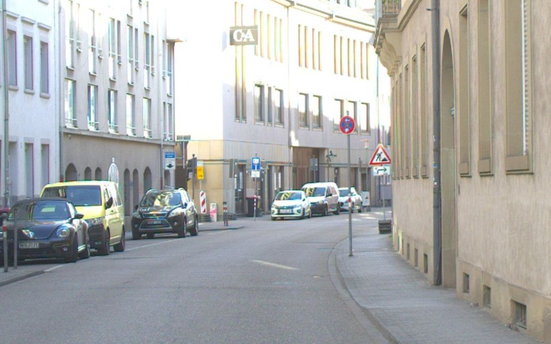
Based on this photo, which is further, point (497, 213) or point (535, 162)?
point (497, 213)

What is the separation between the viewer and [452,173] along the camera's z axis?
94.8 feet

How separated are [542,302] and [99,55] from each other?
44.4 meters

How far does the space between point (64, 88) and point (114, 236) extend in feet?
39.8

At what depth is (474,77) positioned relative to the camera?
25708 mm

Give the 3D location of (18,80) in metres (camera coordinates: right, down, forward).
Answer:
(-7.03, -2.51, 49.83)

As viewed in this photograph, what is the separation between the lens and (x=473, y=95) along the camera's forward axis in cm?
2573

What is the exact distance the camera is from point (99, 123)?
61.3 m

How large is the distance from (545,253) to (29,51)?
35595 millimetres

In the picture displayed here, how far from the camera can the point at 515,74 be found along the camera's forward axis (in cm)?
1999

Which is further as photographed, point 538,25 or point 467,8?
point 467,8

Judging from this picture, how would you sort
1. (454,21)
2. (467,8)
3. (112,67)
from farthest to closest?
1. (112,67)
2. (454,21)
3. (467,8)

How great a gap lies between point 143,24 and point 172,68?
6383 mm

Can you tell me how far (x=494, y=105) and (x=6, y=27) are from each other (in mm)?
28131

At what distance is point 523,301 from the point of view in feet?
63.2

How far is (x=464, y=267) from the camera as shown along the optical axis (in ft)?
93.8

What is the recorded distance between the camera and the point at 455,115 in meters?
28.9

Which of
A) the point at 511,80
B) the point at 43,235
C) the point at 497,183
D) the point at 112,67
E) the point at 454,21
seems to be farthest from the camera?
the point at 112,67

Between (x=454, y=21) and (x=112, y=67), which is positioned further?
(x=112, y=67)

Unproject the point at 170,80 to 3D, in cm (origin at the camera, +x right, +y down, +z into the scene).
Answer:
(-429, -376, 7479)

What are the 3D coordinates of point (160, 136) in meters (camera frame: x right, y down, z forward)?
(-4.53, -1.39, 71.65)

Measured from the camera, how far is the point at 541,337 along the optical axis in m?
18.0

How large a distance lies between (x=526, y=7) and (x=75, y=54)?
3957cm
